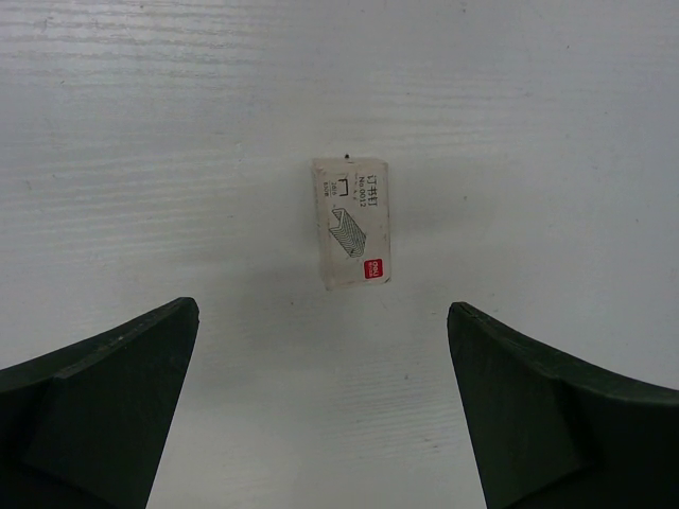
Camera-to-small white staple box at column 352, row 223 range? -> About 17.5 centimeters
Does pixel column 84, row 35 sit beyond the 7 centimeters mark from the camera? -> Yes
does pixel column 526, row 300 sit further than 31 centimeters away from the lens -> No
